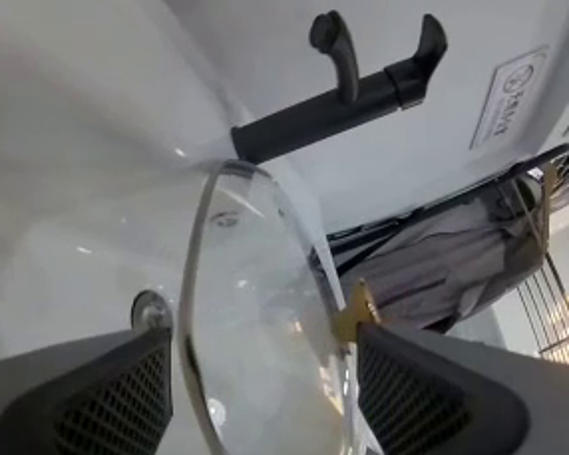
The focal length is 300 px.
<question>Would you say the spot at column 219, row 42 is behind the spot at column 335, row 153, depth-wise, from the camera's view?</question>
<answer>No.</answer>
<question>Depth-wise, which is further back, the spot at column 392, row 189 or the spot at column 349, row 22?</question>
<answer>The spot at column 392, row 189.</answer>
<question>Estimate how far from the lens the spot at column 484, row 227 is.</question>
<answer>88.9 centimeters.</answer>
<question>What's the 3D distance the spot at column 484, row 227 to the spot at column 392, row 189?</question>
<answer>48.0 centimeters.</answer>
